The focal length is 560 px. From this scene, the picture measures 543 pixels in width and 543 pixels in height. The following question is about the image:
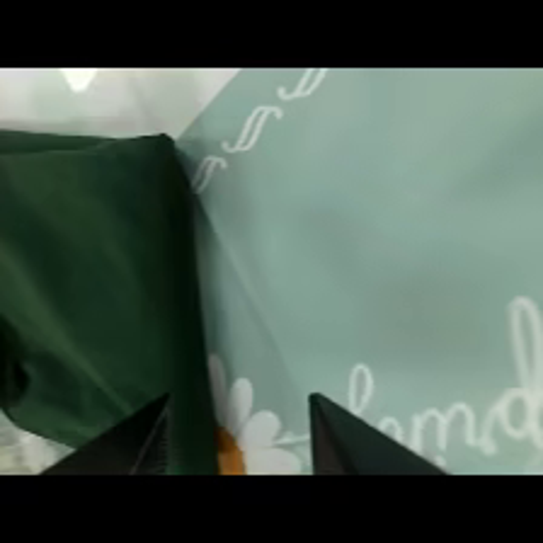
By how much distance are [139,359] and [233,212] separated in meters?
0.078

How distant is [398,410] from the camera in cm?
20.3

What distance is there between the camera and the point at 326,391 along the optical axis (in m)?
0.227

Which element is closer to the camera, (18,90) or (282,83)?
(282,83)

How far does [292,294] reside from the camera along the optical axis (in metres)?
0.221

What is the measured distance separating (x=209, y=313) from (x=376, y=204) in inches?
4.25

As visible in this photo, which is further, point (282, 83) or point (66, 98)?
point (66, 98)

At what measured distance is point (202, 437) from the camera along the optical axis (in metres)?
0.264

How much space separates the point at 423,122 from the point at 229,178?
0.084 metres

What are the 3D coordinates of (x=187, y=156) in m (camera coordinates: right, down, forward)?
(-0.020, -0.062, 0.235)

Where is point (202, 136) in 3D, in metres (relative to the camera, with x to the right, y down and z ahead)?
(-0.013, -0.067, 0.224)

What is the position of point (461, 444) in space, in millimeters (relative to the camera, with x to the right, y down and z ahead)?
(76, 48, 188)

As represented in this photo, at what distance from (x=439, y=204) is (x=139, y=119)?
0.467 feet

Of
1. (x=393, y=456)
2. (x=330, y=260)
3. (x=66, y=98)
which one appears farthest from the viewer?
(x=66, y=98)

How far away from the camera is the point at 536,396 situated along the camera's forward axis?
164mm

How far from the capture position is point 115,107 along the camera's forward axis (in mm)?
257

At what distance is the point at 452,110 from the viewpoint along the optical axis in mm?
154

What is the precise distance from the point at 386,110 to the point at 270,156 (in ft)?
0.162

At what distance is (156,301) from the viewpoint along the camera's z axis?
0.237 metres

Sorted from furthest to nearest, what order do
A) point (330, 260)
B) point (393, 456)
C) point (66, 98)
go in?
point (66, 98)
point (330, 260)
point (393, 456)

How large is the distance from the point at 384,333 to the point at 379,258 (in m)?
0.028

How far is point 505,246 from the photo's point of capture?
0.156 metres
